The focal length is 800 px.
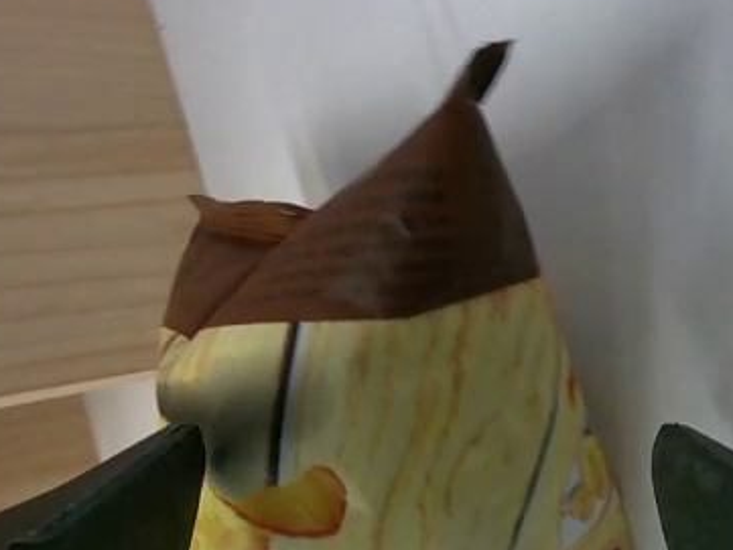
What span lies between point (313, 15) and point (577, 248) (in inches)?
5.71

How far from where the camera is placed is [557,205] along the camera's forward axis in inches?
7.61

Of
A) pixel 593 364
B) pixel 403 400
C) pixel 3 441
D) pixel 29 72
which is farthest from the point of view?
pixel 3 441

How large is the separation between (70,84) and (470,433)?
0.310 meters

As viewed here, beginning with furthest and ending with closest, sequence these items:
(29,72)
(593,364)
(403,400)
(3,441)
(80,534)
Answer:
(3,441)
(29,72)
(593,364)
(403,400)
(80,534)

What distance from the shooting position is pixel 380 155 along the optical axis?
25.8 centimetres

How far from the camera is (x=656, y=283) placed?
17.0 centimetres

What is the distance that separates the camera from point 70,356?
0.329 m

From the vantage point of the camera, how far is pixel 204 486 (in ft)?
0.496

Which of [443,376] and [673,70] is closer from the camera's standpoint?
[443,376]

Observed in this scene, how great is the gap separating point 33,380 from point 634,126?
0.823 feet

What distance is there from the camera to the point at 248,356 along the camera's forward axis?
14.4 cm

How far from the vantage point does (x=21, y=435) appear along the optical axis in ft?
2.184

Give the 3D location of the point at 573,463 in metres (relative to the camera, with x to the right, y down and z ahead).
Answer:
(0.042, 0.038, 0.156)

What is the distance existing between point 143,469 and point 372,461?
0.040m

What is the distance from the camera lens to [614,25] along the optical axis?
0.173 meters

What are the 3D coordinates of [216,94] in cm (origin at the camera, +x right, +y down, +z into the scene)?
(-6.6, -8.0, 36.7)

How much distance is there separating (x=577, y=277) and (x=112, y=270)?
22.7cm

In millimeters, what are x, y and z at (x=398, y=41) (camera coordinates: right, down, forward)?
(10, -69, 243)

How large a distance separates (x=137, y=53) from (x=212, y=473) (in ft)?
1.016

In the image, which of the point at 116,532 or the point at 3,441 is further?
the point at 3,441

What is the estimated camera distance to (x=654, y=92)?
0.166 meters

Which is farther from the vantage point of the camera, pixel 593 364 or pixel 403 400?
pixel 593 364
